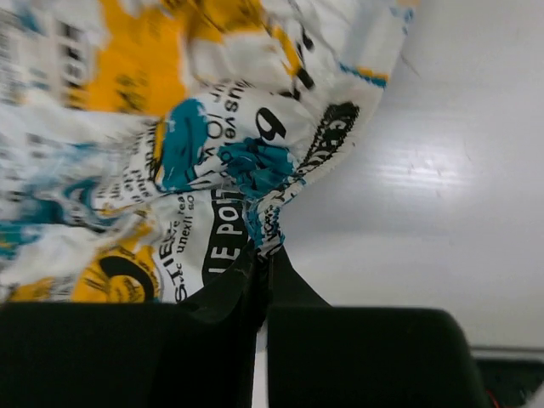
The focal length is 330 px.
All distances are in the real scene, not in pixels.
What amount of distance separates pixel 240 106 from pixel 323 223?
0.119 metres

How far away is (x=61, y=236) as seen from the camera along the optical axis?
0.216 m

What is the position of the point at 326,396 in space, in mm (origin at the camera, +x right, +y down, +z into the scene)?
(4, 17, 29)

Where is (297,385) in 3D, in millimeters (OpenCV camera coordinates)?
(2, 16, 29)

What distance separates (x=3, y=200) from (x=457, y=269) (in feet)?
1.098

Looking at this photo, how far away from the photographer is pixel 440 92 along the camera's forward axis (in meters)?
0.204

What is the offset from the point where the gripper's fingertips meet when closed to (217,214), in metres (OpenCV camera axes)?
(-0.027, -0.012, 0.028)

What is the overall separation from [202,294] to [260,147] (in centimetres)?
10.0

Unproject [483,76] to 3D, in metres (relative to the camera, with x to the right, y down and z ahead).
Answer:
(0.123, -0.075, 0.199)

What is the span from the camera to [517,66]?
19.6cm

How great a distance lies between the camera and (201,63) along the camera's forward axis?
0.179m

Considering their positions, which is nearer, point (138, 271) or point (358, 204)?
point (138, 271)

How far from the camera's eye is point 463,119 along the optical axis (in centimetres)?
21.2

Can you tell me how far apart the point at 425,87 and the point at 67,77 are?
8.21 inches

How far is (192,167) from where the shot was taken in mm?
173

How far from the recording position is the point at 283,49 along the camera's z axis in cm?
16.9

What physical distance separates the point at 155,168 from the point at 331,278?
0.172m

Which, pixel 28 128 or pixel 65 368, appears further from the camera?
pixel 28 128

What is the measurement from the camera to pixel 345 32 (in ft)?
0.552

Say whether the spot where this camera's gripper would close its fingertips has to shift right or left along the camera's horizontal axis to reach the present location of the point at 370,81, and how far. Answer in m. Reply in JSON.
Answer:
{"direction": "right", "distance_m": 0.055}

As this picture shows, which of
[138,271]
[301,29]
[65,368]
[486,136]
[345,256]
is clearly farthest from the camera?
[345,256]

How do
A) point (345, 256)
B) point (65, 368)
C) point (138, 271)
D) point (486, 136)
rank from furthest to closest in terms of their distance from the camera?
point (345, 256), point (486, 136), point (138, 271), point (65, 368)

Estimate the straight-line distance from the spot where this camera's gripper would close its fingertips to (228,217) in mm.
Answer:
34

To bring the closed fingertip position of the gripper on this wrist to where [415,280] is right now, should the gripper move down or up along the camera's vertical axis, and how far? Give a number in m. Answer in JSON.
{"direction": "down", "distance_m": 0.047}

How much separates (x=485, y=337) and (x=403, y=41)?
0.951ft

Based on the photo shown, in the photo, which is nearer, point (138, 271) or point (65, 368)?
point (65, 368)

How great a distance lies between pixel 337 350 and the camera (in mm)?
31
